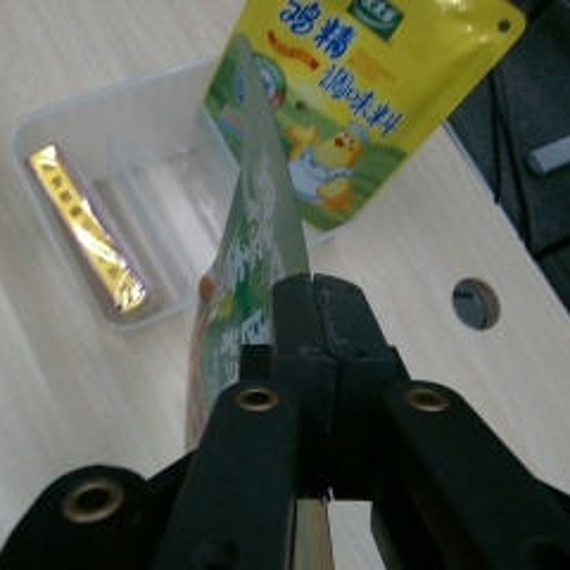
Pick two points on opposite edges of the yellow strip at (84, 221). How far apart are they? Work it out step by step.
Actual span ≈ 12.0 cm
Opposite edges: (40, 150), (137, 308)
Span in pixels = √((137 − 40)² + (308 − 150)²) = 185 px
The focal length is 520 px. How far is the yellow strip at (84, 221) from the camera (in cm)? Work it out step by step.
Distance from the camera = focal length × actual span / span in pixels = 520 × 12.0 / 185 = 33.7 cm
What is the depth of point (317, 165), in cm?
37.3
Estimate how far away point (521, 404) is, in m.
0.44
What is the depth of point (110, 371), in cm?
37.1
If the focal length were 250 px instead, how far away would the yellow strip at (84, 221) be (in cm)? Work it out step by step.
Distance from the camera = focal length × actual span / span in pixels = 250 × 12.0 / 185 = 16.2 cm
